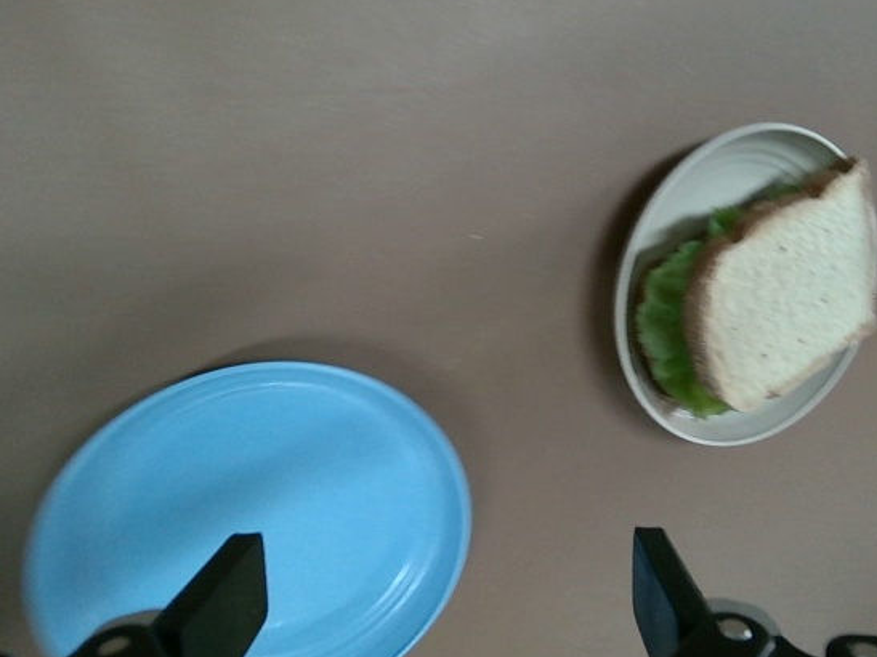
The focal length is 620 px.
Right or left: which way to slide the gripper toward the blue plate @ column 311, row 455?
left

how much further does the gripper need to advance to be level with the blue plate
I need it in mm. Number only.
149

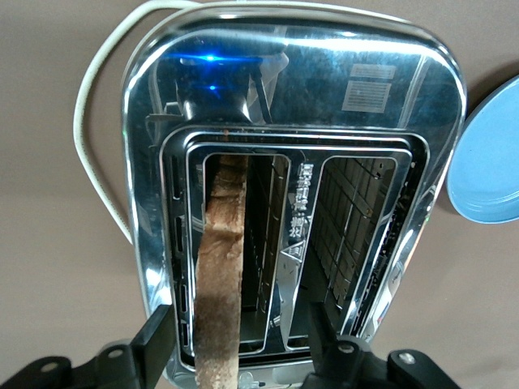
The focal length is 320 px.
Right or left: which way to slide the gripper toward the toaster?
right

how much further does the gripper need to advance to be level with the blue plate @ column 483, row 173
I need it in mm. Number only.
225

